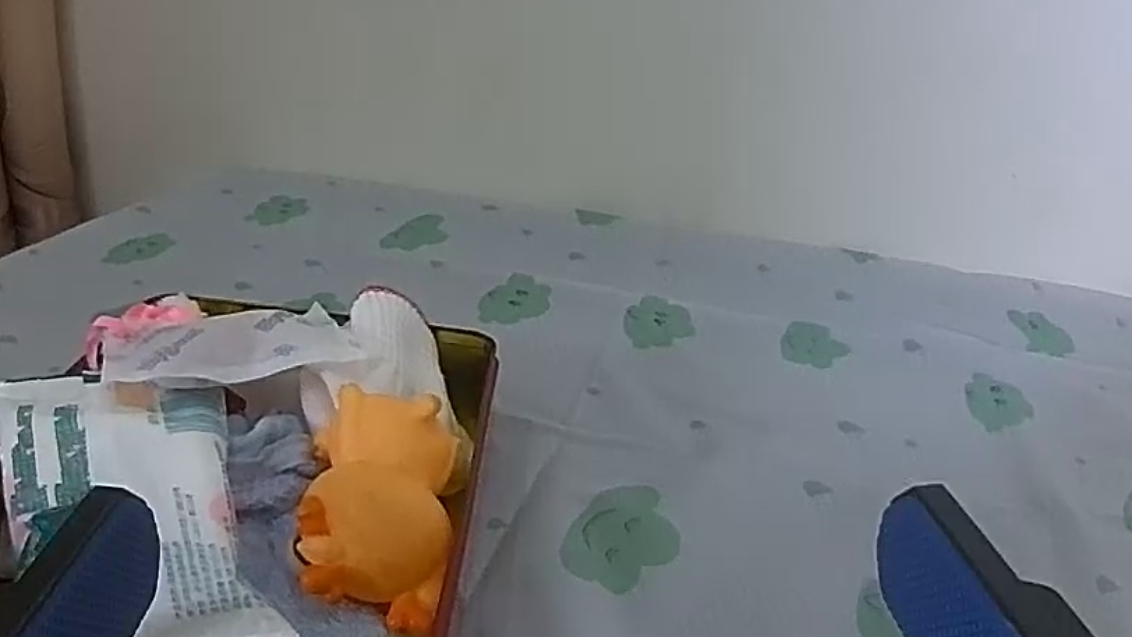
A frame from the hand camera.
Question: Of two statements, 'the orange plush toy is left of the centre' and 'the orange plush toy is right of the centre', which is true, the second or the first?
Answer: The first.

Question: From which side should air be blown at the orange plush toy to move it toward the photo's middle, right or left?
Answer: Left.

